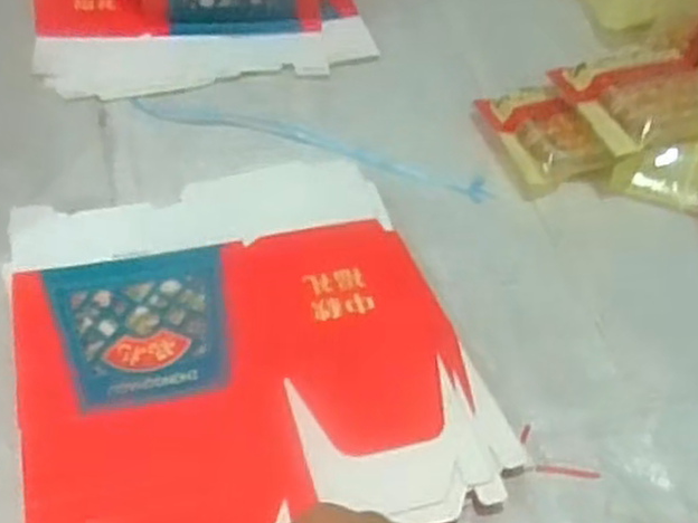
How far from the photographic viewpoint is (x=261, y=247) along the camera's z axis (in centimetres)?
61.2

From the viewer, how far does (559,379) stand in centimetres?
57.6

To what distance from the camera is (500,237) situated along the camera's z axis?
2.143 ft

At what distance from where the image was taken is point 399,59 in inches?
30.28

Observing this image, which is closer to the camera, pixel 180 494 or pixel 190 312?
pixel 180 494

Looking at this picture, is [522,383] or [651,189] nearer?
[522,383]

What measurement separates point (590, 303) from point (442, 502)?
0.644 ft

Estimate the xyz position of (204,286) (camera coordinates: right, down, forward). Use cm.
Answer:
(-9.8, 1.7, 58.4)

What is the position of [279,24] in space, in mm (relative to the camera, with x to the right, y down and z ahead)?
(-65, -220, 795)

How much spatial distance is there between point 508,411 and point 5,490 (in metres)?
0.306

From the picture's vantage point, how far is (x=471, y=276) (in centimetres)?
63.0

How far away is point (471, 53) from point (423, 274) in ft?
0.875

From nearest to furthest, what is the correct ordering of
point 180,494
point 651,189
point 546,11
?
point 180,494 < point 651,189 < point 546,11

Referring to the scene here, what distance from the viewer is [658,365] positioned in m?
0.589

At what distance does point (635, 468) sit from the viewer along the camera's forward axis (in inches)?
21.50

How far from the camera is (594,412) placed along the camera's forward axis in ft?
1.854

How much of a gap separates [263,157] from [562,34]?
0.332 metres

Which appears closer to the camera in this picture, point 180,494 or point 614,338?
point 180,494

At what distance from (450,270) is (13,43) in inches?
17.04

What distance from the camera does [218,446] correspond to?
51.3 centimetres

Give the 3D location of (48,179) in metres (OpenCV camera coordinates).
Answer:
(-0.226, -0.062, 0.638)

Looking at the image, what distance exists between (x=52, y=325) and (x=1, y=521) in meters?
0.127

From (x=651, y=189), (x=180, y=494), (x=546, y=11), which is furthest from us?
(x=546, y=11)
